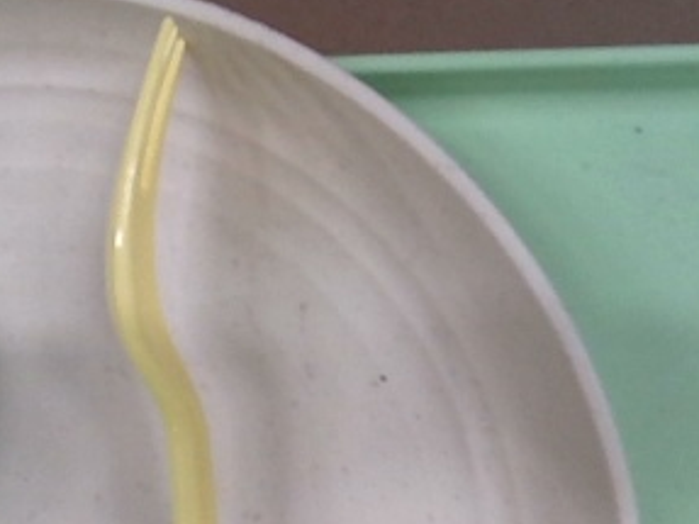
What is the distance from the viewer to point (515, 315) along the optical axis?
0.15m

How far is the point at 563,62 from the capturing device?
0.540ft

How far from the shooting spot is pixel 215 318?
0.16 m

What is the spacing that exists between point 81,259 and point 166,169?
0.02 meters

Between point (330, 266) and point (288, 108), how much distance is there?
0.03 m

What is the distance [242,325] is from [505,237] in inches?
1.86

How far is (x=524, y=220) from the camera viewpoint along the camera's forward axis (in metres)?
0.17

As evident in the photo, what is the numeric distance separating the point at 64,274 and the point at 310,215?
0.04m

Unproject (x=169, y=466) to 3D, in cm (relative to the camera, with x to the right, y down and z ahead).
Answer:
(-3.1, 3.5, 15.8)

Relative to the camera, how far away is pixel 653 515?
0.17m

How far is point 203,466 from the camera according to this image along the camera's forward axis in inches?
6.10

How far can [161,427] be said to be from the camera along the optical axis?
0.16 m

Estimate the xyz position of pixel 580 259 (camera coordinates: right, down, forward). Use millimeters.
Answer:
(40, 0, 169)

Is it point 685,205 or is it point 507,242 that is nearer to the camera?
point 507,242

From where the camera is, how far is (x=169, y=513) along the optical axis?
15.8cm

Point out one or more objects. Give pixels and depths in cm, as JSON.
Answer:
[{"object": "fork", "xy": [161, 393], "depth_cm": 15.5}]

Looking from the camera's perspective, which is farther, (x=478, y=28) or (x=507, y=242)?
(x=478, y=28)
